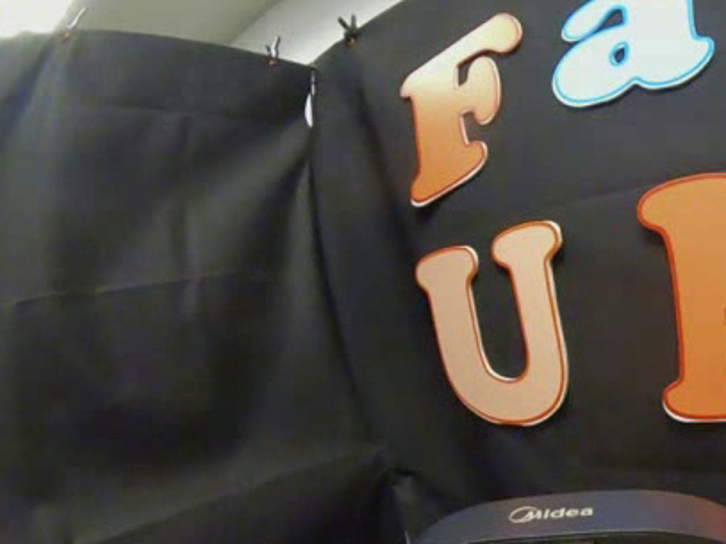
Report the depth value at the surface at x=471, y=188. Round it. Maybe 90 centimetres.
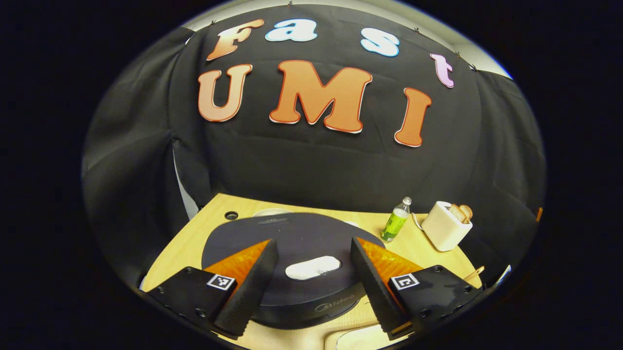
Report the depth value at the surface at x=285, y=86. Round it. Maybe 51 centimetres.
